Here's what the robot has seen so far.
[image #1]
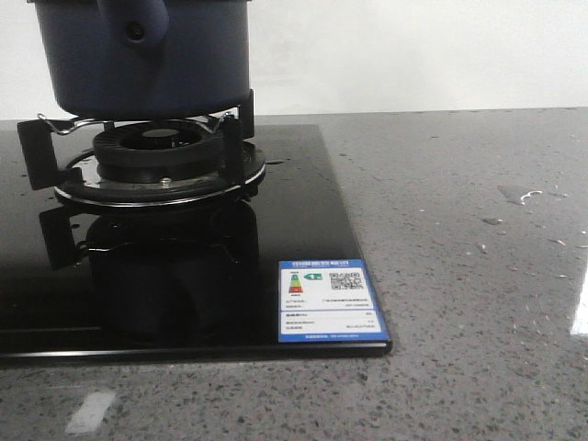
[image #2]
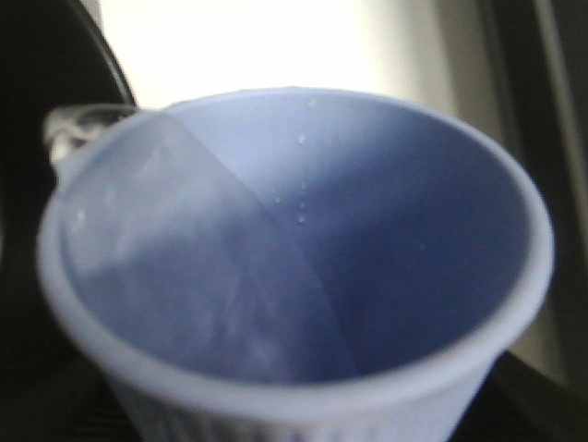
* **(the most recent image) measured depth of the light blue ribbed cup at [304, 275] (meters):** 0.13
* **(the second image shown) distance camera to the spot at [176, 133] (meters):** 0.10
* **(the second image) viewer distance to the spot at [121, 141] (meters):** 0.09
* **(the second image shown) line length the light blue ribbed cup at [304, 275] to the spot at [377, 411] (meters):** 0.07
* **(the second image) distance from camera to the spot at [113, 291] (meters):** 0.09
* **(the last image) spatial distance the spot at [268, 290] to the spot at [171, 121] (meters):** 0.05
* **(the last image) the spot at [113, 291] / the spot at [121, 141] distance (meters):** 0.03
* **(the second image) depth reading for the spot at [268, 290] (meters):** 0.13
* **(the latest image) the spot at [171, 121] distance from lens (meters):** 0.10
